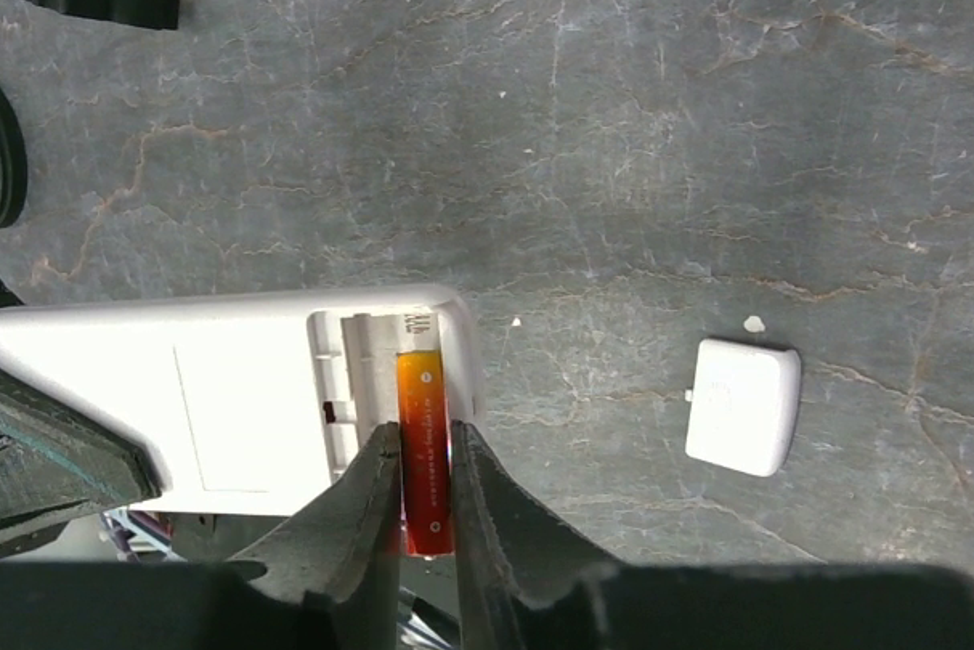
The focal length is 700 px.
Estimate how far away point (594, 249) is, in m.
0.28
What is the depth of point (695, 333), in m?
0.27
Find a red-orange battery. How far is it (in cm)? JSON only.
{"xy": [419, 363], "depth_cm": 14.3}
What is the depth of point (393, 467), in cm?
11.7
